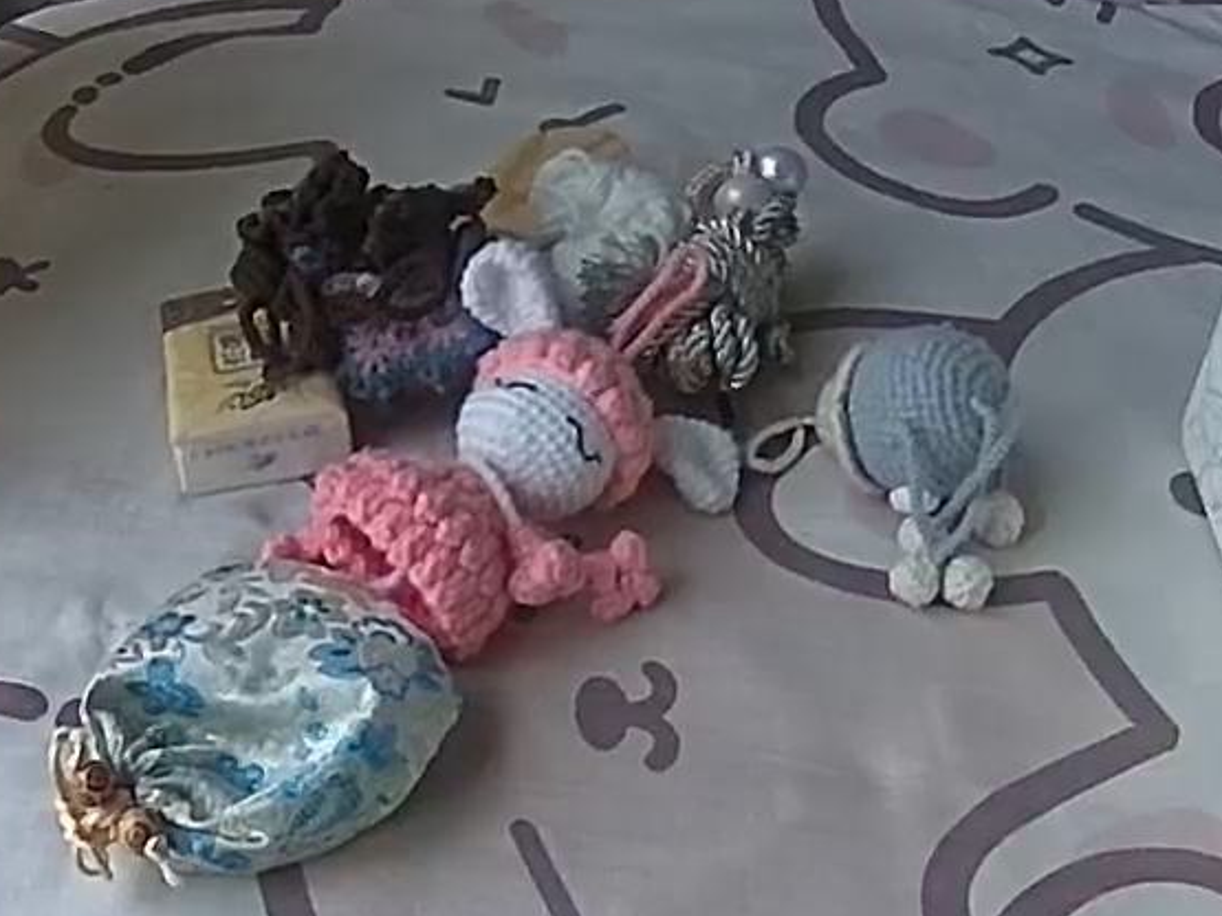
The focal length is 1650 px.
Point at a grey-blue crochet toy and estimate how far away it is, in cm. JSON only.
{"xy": [925, 437], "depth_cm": 46.0}
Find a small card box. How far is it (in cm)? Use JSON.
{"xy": [245, 426], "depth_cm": 49.0}
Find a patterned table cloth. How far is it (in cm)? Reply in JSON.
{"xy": [747, 844], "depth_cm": 41.7}
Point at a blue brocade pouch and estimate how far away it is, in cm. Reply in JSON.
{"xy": [263, 747], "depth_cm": 41.3}
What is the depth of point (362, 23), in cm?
68.6
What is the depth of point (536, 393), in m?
0.46
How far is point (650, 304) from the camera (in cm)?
49.2
